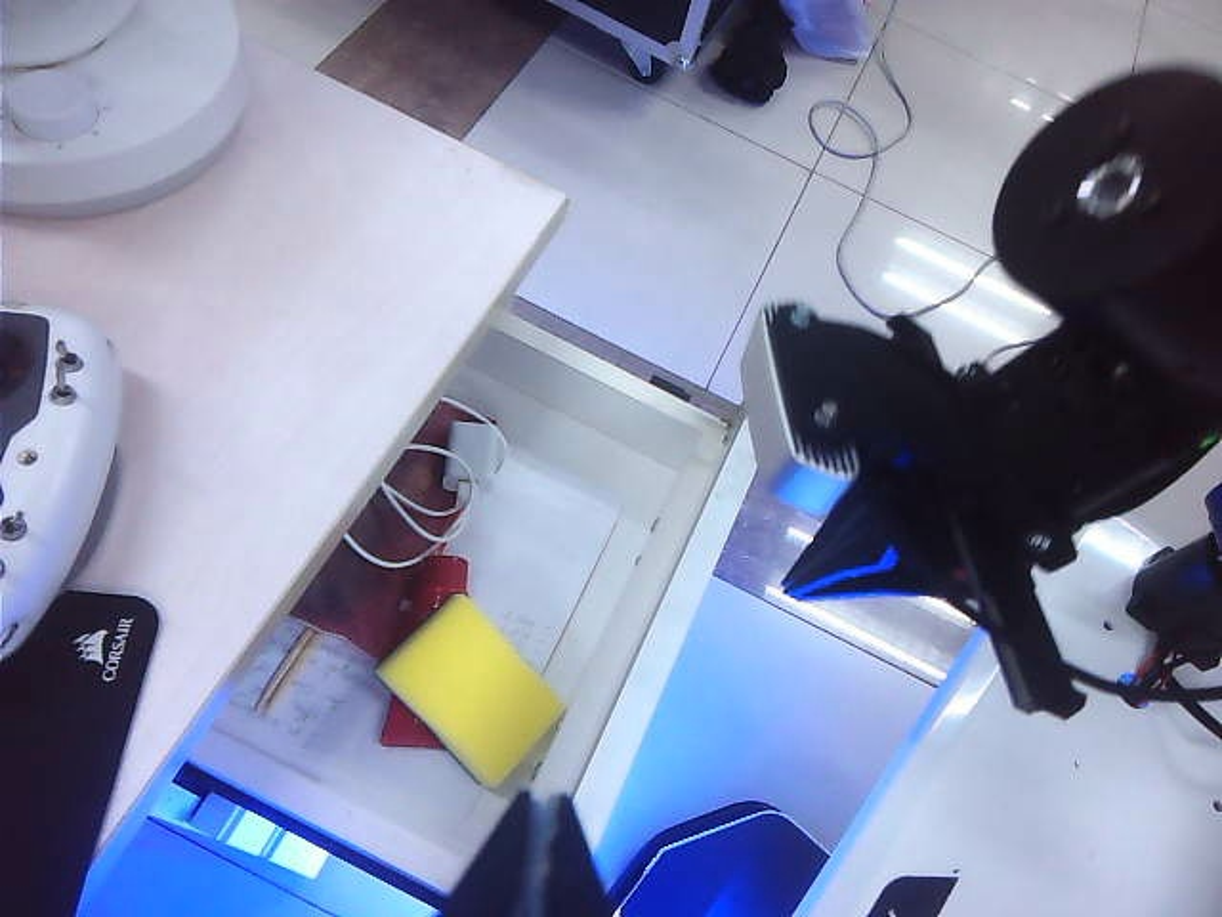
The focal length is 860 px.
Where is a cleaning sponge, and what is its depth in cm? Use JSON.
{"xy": [470, 688], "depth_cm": 53.7}
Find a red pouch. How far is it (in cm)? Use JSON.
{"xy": [421, 595], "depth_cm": 58.6}
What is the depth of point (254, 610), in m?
0.417
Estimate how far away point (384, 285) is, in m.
0.519
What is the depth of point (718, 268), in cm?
162.5
